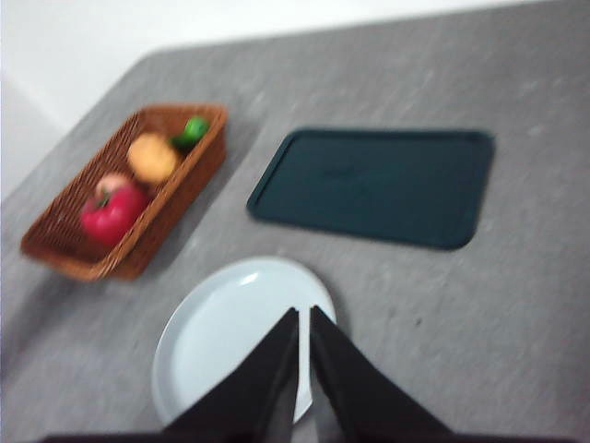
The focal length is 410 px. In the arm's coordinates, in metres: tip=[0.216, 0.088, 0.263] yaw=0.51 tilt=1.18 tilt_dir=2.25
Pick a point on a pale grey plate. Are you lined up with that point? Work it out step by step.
Pale grey plate: pixel (207, 361)
Going straight down, the gripper lands: below the picture
Error right in the picture ≈ -0.189 m
Error up in the picture ≈ 0.121 m
Picture right, in the arm's axes = (cos(yaw), sin(yaw)) = (cos(0.51), sin(0.51)) = (0.873, 0.488)
Picture up, in the arm's axes = (-sin(yaw), cos(yaw)) = (-0.488, 0.873)
Move = error right * picture right + error up * picture up = -0.189 * (0.873, 0.488) + 0.121 * (-0.488, 0.873) = (-0.224, 0.013) m
New position = tip + move = (0.216, 0.088) + (-0.224, 0.013) = (-0.008, 0.101) m
Length of the move = sqrt((-0.224)^2 + 0.013^2) = 0.224 m
Lined up (within 0.02 m)? 0.224 >= 0.02, so no
